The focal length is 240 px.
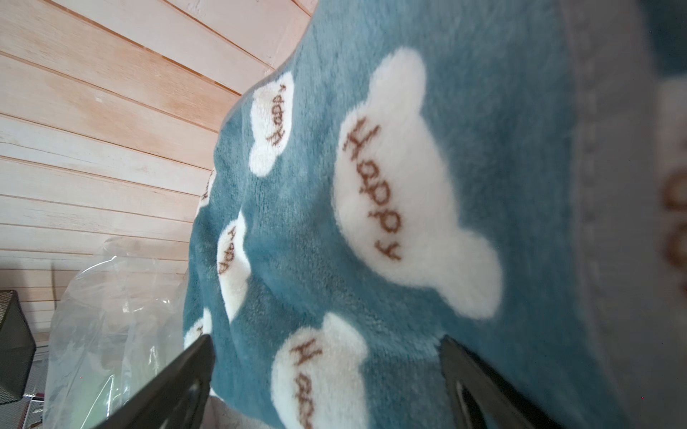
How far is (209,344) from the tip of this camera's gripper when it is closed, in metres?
0.049

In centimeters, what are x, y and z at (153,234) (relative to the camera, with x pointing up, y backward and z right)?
(-4.2, -48.2, -35.5)

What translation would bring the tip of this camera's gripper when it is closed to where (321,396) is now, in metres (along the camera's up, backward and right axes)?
(-0.024, -0.009, -0.005)

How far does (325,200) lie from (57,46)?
320 millimetres

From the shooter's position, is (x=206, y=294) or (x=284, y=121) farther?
(x=206, y=294)

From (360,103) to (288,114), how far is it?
0.061 meters

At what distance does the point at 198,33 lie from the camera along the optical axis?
244mm

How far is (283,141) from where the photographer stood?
14.7 centimetres

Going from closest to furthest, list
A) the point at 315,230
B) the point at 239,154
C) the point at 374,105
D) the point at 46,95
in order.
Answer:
the point at 374,105 → the point at 315,230 → the point at 239,154 → the point at 46,95

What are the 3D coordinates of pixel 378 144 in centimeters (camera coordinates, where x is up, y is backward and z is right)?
(2.4, -9.2, 1.8)

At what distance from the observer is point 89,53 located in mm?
239

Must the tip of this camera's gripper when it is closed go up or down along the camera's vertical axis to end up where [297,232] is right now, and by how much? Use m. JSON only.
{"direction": "up", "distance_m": 0.041}

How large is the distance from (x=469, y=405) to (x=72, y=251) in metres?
0.678

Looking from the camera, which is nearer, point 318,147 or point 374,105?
point 374,105

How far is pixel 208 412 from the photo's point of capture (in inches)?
12.39

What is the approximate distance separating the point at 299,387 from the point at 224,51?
0.301m

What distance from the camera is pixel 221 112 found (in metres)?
0.315

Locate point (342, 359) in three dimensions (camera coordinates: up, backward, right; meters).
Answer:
(-0.060, -0.104, 0.005)

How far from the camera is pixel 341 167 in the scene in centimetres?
10.5

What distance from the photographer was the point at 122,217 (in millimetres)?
429

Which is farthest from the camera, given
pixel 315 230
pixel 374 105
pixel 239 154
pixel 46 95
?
pixel 46 95

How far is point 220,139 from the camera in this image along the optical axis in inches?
8.55

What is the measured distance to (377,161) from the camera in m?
0.092

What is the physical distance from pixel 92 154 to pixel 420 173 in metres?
0.430

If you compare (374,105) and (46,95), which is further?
(46,95)

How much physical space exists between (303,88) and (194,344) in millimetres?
125

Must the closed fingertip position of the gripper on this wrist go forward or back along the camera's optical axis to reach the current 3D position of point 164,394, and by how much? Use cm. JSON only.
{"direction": "back", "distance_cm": 2.3}
